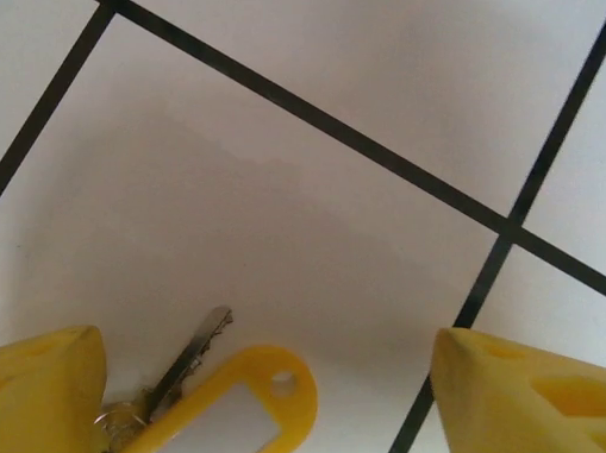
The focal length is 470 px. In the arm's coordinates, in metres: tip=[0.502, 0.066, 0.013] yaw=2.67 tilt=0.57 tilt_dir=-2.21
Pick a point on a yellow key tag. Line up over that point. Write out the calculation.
Yellow key tag: at (280, 381)
Spot straight below the gripper: (266, 347)
Gap right in the image ≈ 0.003 m
Gap up in the image ≈ -0.008 m
Image right, in the arm's axes = (cos(yaw), sin(yaw)) = (cos(2.67), sin(2.67)) = (-0.891, 0.454)
Image up, in the arm's axes = (-sin(yaw), cos(yaw)) = (-0.454, -0.891)
Move = gap right · image right + gap up · image up = 0.003 · (-0.891, 0.454) + (-0.008) · (-0.454, -0.891) = (0.001, 0.008) m
New position = tip + move = (0.502, 0.066) + (0.001, 0.008) = (0.503, 0.074) m
Length of the move = √(0.001² + 0.008²) = 0.008 m
Lined up already (within 0.02 m)? 0.008 < 0.02, so yes
